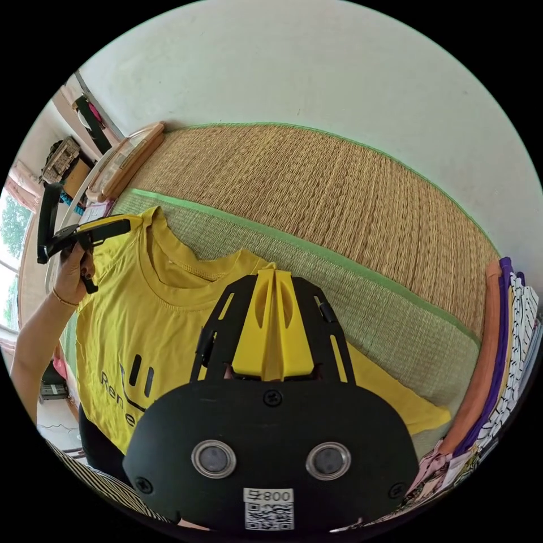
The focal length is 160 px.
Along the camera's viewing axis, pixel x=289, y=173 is 28.0 centimetres out.
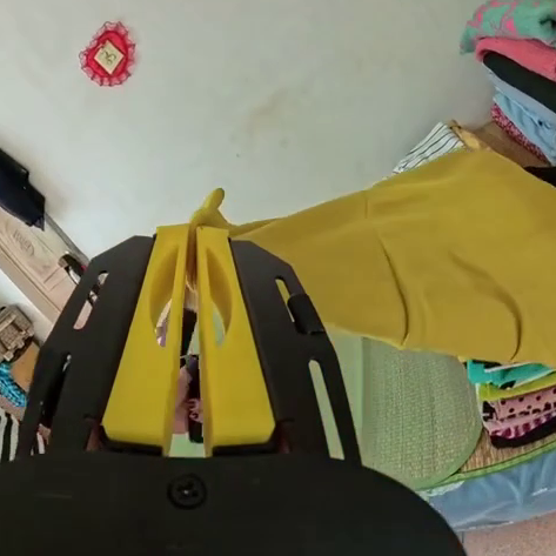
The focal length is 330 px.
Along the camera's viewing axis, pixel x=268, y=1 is 108.4 centimetres out.
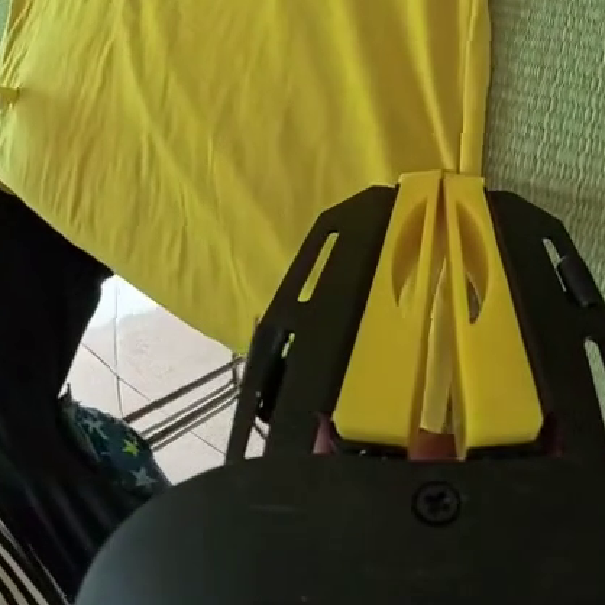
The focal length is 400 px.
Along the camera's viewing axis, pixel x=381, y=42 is 20.1 centimetres out.
